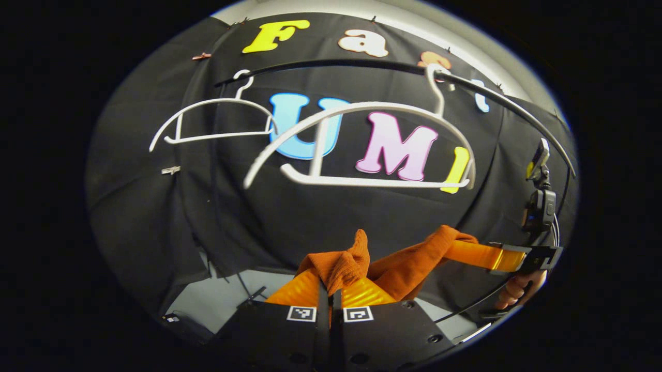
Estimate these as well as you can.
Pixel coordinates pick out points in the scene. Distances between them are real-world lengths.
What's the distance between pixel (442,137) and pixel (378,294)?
810 mm.
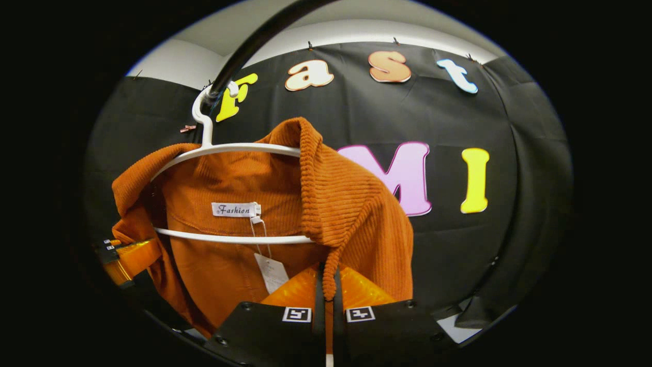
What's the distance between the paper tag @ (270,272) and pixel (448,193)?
653 mm.
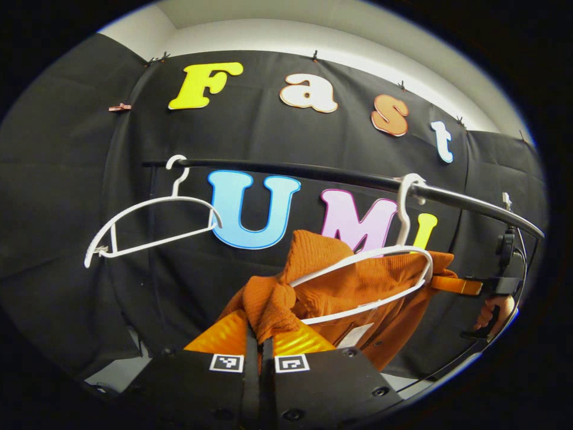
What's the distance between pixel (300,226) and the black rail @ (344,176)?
497 mm.
